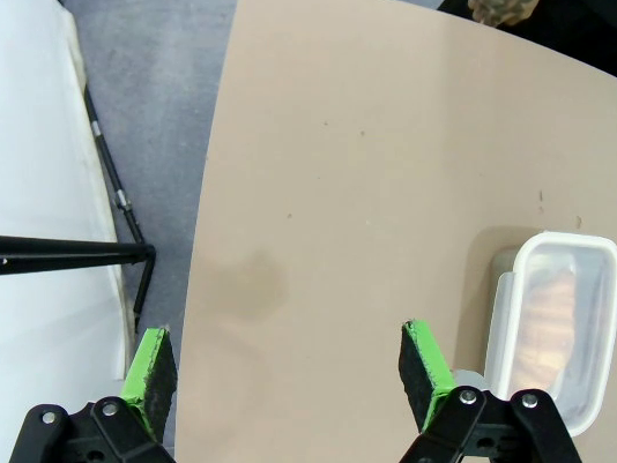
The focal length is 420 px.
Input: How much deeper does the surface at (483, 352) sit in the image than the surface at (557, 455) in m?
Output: 0.289 meters.
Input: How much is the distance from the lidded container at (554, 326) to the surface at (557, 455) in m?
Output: 0.351 meters.
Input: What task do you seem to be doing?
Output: I seem to be reaching with my open gripper towards a plastic container on the table.
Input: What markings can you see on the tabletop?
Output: Small dark specks and faint stains
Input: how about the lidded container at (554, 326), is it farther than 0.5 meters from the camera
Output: Nope.
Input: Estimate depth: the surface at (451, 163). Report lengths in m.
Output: 0.362 meters.
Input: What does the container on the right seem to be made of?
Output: It seems to be made of translucent plastic.
